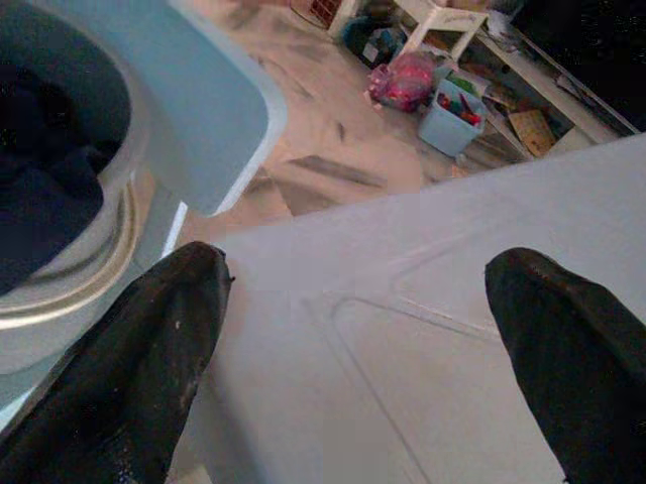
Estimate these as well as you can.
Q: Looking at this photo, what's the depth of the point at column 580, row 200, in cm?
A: roughly 26.1 cm
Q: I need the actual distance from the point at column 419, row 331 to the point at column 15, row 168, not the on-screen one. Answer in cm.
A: roughly 27.8 cm
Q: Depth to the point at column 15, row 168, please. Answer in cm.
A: roughly 26.5 cm
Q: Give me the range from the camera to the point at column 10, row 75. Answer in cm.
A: roughly 37.9 cm
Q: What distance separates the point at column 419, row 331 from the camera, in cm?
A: roughly 14.0 cm
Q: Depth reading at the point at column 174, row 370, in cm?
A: roughly 7.2 cm
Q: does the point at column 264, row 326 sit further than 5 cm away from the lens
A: yes
